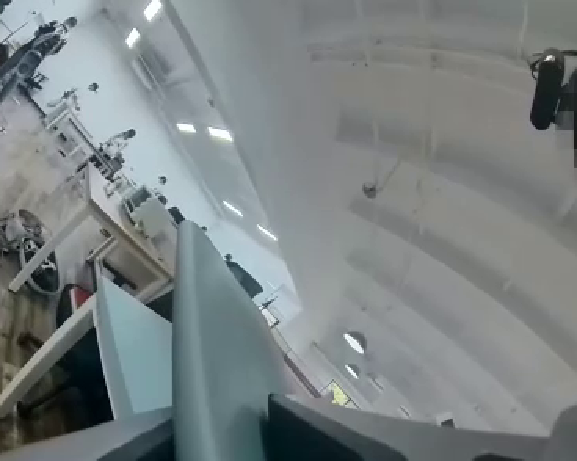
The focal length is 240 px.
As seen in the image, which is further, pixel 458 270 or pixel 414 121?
pixel 458 270

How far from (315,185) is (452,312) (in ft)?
9.879

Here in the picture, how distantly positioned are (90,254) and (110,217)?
59.34 inches

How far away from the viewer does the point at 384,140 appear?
9.642 ft

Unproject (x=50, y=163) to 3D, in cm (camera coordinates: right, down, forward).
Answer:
(-363.7, -128.0, 265.4)

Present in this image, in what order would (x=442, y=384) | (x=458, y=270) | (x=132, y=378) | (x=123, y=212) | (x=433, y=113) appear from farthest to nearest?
(x=442, y=384) > (x=458, y=270) > (x=433, y=113) > (x=123, y=212) > (x=132, y=378)

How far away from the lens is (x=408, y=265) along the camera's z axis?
12.713 feet

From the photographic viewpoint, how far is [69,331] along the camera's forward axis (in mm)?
428

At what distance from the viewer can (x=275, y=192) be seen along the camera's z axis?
3414 millimetres

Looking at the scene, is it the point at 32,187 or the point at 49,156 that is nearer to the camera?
the point at 32,187

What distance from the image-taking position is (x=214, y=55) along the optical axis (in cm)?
212.2

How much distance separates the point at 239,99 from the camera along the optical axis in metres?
2.505

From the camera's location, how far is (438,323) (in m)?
3.822

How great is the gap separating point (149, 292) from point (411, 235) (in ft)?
11.726

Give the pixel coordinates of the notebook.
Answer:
(210,421)

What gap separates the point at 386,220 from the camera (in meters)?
3.789

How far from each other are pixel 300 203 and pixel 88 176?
292.3 centimetres

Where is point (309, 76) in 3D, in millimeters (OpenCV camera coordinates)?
(311, -1880, 2782)
